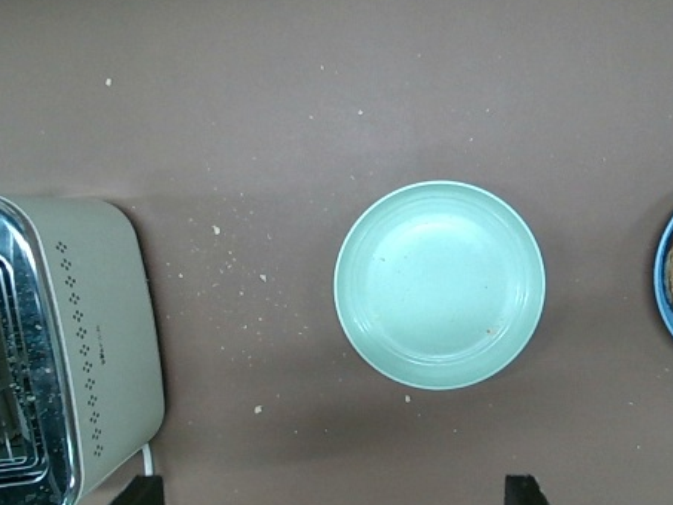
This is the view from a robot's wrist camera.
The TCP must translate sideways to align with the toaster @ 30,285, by 9 inches left.
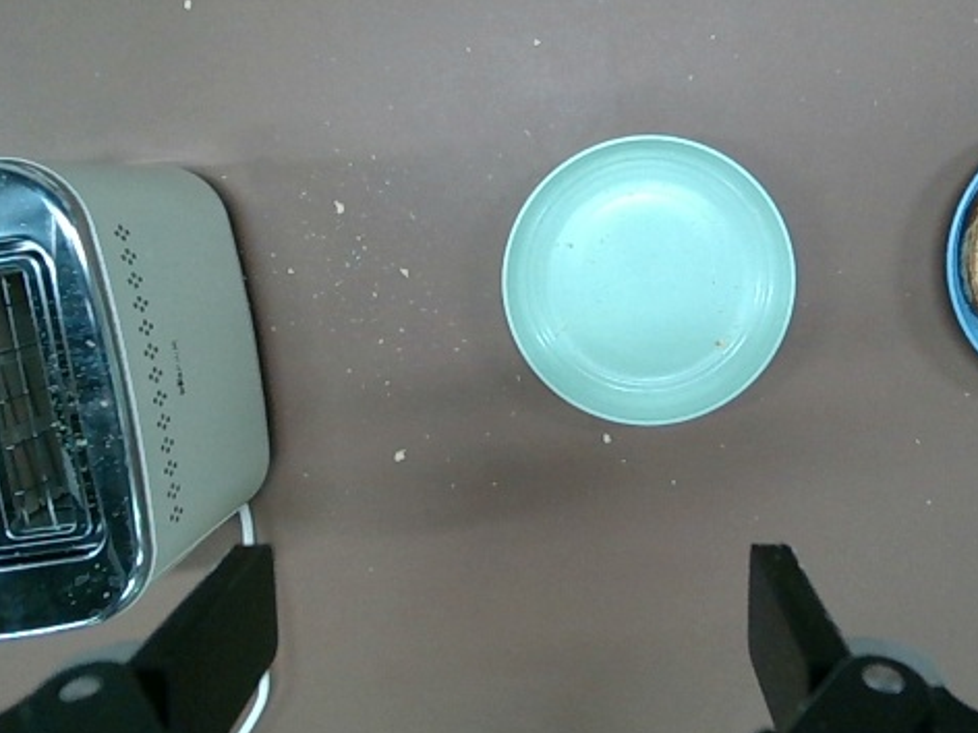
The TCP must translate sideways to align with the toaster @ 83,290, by 9 inches left.
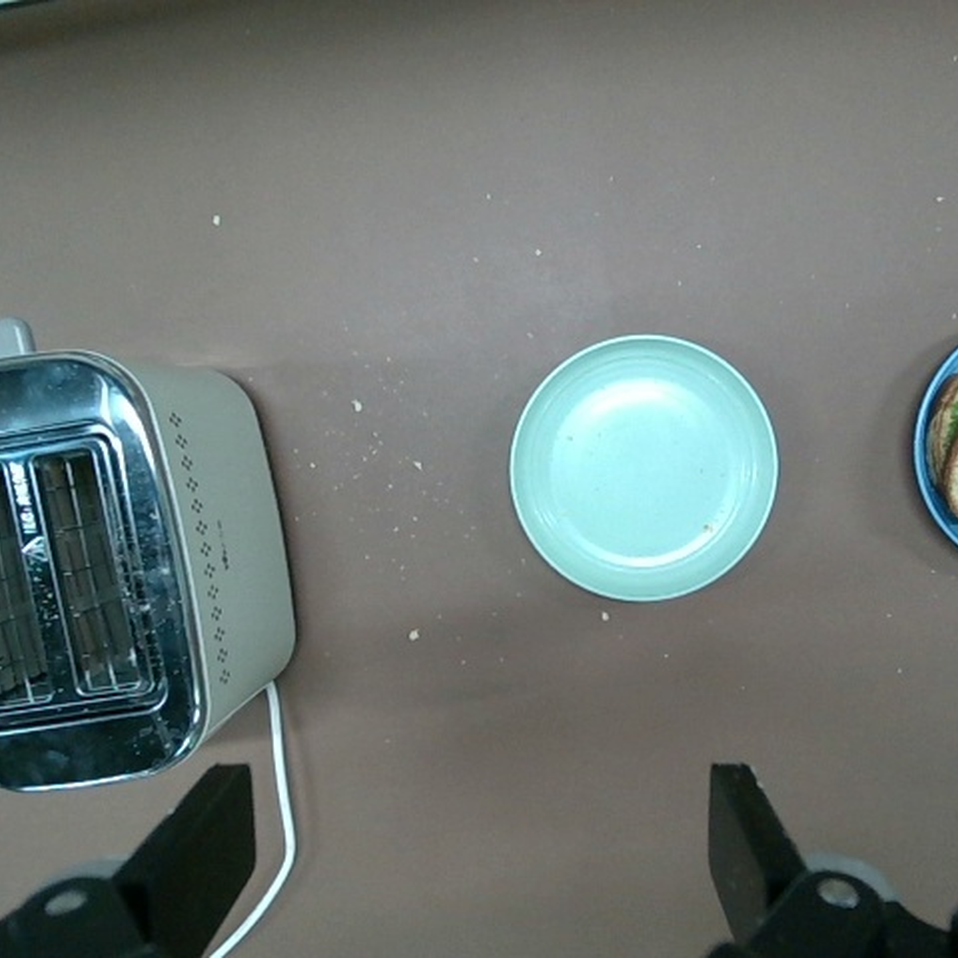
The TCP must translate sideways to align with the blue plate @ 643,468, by 4 inches right.
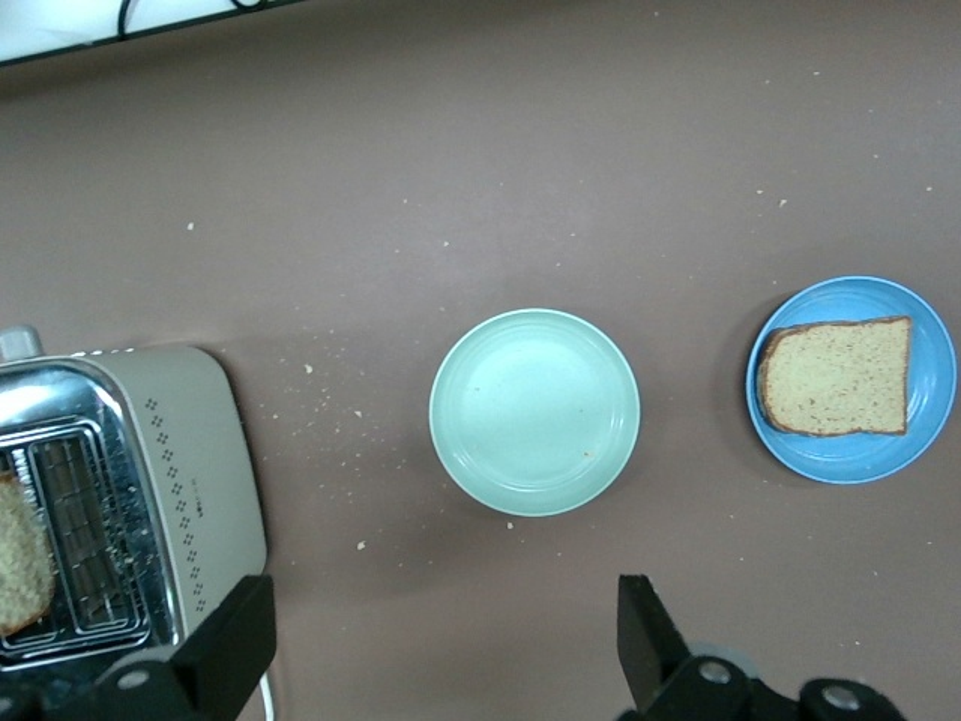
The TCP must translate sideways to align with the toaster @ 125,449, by 9 inches left.
